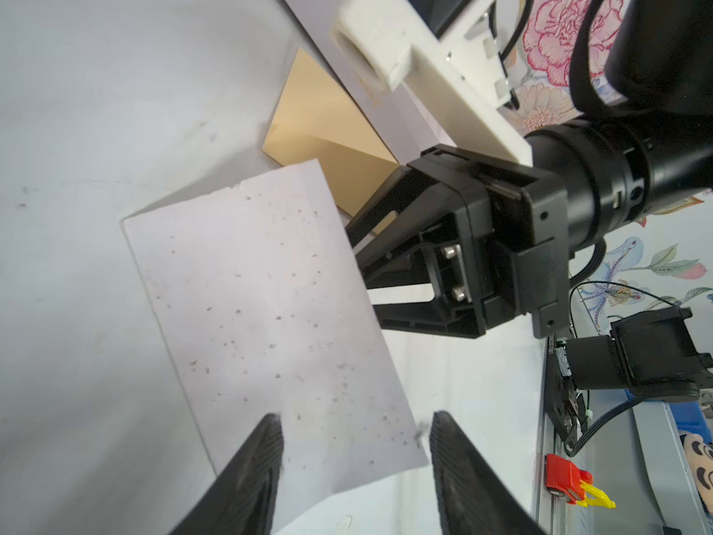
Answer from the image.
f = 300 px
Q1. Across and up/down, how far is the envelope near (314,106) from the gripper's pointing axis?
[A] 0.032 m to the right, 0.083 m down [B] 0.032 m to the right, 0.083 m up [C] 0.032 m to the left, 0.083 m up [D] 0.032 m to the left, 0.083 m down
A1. C

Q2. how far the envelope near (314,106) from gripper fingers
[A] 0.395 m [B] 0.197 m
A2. B

